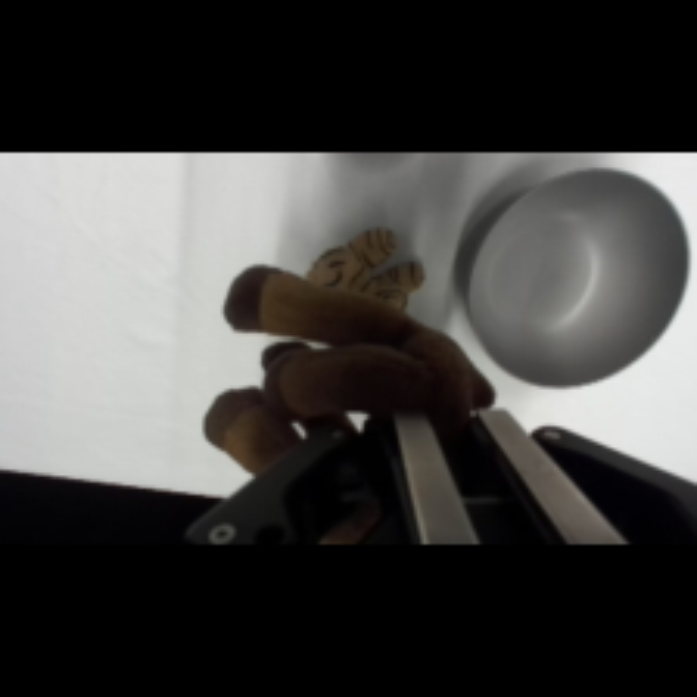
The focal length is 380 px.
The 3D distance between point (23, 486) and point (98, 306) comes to 24.4 centimeters.
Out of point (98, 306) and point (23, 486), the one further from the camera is point (23, 486).
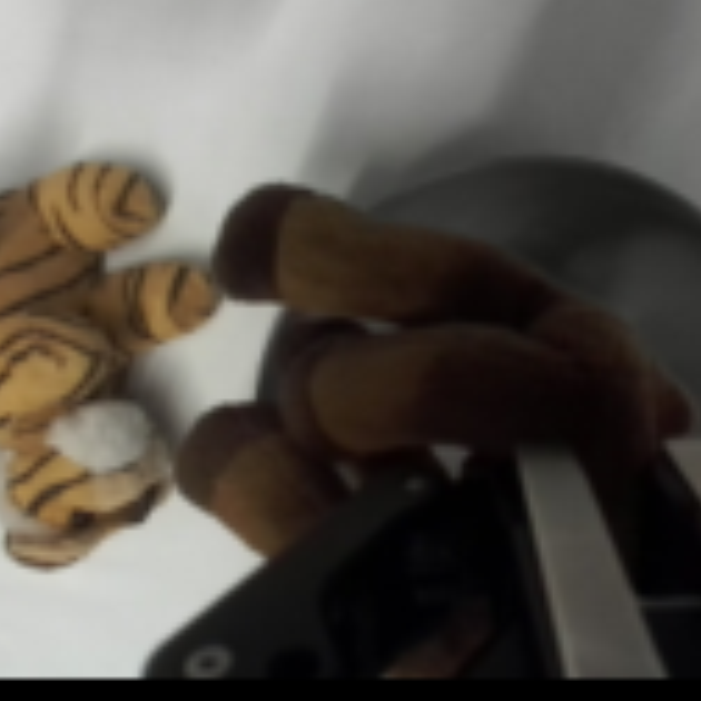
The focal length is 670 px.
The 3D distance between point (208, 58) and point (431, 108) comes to 8.2 centimeters.
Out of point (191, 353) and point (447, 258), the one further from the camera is point (191, 353).
